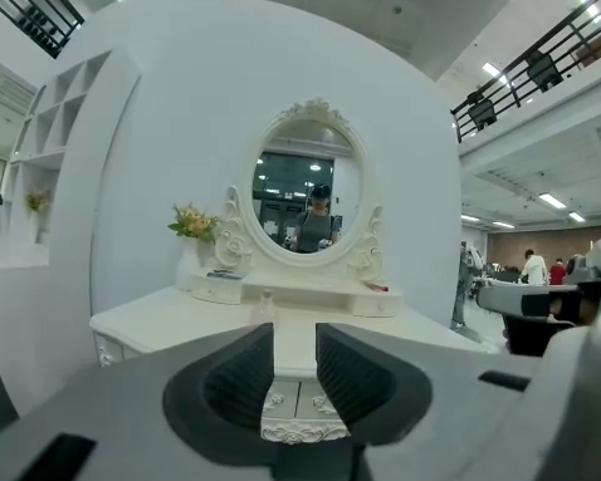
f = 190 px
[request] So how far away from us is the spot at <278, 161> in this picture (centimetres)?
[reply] about 73.0 cm
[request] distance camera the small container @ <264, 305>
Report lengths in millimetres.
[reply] about 435 mm
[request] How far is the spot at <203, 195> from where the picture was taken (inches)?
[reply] about 27.5 in
